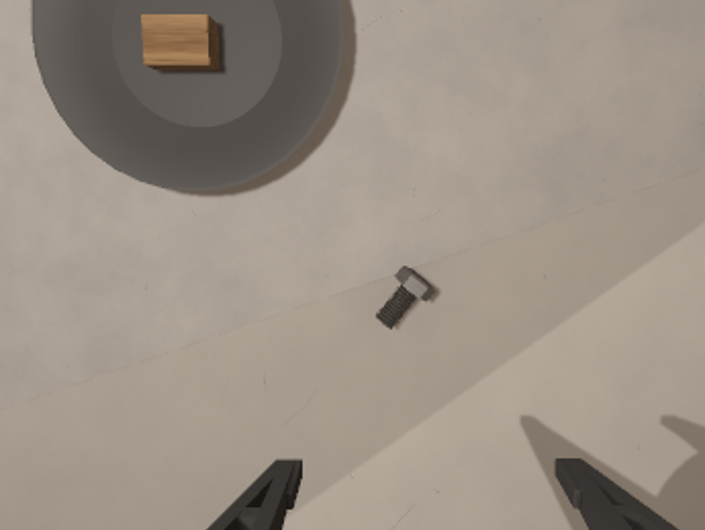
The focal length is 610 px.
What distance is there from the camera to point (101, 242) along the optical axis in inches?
17.46

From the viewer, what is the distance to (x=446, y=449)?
0.446 meters

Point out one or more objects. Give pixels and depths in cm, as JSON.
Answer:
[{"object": "bolt", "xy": [405, 295], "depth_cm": 41.3}, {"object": "block", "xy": [180, 41], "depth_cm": 39.4}]

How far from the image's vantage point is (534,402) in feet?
1.429

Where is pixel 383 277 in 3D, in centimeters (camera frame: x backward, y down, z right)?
(-43.1, 0.9, 2.3)

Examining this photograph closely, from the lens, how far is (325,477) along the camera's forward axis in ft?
1.496

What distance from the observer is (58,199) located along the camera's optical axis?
1.448 feet

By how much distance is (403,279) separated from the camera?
0.408 metres

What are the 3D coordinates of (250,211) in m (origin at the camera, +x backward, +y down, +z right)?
(-0.432, -0.037, -0.071)

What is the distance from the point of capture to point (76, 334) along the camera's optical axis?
1.491ft

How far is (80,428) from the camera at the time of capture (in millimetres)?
466
